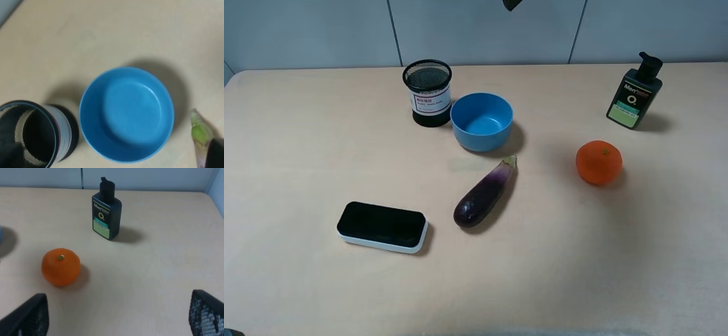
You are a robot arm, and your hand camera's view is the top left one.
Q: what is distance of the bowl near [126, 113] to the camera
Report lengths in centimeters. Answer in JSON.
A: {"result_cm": 39.8}
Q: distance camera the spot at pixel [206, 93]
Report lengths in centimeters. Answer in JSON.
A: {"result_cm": 38.7}
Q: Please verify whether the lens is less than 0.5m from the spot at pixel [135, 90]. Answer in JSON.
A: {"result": true}
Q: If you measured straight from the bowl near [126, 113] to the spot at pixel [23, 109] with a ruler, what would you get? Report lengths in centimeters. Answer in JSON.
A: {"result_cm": 13.6}
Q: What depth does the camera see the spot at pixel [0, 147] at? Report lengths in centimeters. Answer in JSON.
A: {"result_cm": 34.8}
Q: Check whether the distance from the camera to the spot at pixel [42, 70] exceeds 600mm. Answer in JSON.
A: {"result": false}
